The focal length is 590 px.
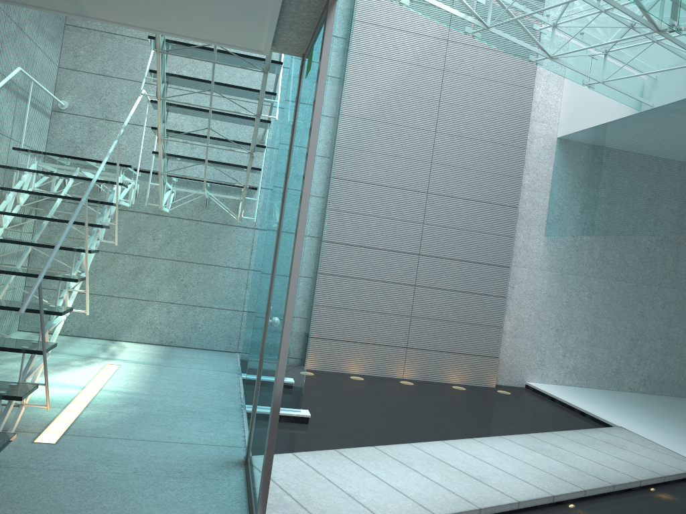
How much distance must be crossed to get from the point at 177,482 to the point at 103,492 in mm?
317

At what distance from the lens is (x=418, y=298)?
5909 mm

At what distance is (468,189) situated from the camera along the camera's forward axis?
6009 mm

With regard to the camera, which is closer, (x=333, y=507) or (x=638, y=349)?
(x=333, y=507)

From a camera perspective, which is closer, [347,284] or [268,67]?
[268,67]

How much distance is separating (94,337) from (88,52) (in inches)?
104

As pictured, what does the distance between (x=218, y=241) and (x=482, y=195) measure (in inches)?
105

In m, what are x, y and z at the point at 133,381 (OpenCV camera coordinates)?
(-1.46, 1.02, 4.15)

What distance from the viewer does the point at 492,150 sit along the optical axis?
606 cm

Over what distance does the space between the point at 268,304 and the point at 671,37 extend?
9.66 feet

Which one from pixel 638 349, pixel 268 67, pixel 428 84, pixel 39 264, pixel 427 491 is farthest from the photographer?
pixel 638 349

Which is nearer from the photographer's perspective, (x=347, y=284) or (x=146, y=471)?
(x=146, y=471)

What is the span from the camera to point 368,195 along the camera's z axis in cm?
582

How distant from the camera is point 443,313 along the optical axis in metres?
5.95

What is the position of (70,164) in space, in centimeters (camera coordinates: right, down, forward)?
(-226, -59, 492)

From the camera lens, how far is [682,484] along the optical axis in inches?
146

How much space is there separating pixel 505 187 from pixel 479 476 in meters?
3.54

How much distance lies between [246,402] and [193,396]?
0.60 m

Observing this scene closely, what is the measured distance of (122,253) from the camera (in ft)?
18.1

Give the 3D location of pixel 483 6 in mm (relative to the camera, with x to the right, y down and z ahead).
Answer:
(956, -1568, 4043)

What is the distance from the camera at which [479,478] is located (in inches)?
124

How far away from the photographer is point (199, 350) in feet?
18.4

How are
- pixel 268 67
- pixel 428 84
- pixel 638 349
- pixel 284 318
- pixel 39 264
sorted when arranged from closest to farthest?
pixel 284 318 → pixel 268 67 → pixel 39 264 → pixel 428 84 → pixel 638 349
